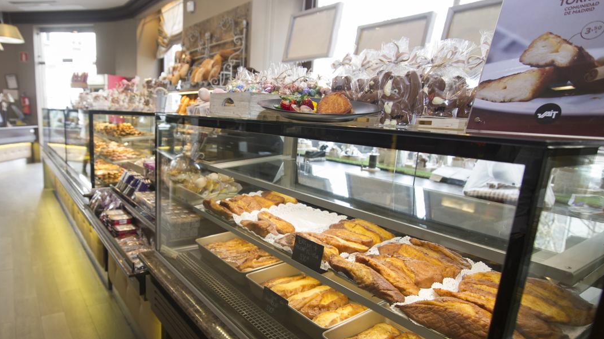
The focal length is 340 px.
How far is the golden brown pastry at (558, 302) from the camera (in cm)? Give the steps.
Edge pixels: (524, 287), (591, 322)
True size ≈ 15.9 cm
Apparent size = √((591 − 524)² + (322 − 287)²) = 76 px
Depth = focal length × true size ÷ apparent size = 340 × 15.9 ÷ 76 = 71.1 cm
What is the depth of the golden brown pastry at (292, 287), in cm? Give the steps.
Edge pixels: (275, 292), (319, 282)
True size ≈ 20.6 cm
Apparent size = √((319 − 275)² + (292 − 282)²) = 45 px
Depth = focal length × true size ÷ apparent size = 340 × 20.6 ÷ 45 = 155.6 cm
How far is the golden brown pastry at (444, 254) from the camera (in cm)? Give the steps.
Edge pixels: (411, 237), (470, 266)
True size ≈ 24.5 cm
Apparent size = √((470 − 411)² + (266 − 237)²) = 66 px
Depth = focal length × true size ÷ apparent size = 340 × 24.5 ÷ 66 = 126.2 cm
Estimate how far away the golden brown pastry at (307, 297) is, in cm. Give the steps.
Edge pixels: (290, 306), (323, 285)
True size ≈ 16.7 cm
Apparent size = √((323 − 290)² + (306 − 285)²) = 39 px
Depth = focal length × true size ÷ apparent size = 340 × 16.7 ÷ 39 = 145.6 cm
